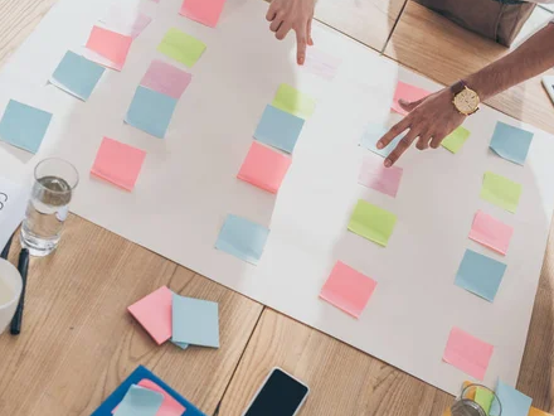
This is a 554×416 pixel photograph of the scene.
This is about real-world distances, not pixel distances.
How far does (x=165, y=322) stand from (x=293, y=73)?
633 mm

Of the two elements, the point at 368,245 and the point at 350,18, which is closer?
the point at 368,245

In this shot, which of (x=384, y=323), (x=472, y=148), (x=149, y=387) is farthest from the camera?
(x=472, y=148)

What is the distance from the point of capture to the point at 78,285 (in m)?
1.20

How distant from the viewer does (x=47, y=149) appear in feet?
4.33

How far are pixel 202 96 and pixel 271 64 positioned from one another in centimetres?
18

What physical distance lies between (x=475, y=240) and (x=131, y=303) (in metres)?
0.68

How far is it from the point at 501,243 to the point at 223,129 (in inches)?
22.9

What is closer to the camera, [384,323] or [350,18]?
[384,323]

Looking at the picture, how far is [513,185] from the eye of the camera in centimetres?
161

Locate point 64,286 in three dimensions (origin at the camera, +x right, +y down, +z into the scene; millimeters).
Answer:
(-328, 121, 1195)

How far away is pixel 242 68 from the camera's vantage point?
156 centimetres

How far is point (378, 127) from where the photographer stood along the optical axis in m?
1.58

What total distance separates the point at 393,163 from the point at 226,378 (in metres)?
0.57

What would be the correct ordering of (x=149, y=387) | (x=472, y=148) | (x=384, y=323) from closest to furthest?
1. (x=149, y=387)
2. (x=384, y=323)
3. (x=472, y=148)

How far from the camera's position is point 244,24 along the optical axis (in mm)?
1638

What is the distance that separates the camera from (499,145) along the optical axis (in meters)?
1.66

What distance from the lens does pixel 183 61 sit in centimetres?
152

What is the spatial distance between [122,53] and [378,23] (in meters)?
0.60

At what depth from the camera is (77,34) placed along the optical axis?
4.86ft

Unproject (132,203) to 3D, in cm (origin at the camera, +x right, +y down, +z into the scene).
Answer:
(-24, -1, 131)

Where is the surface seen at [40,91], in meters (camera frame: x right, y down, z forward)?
(-0.42, -0.21, 1.38)
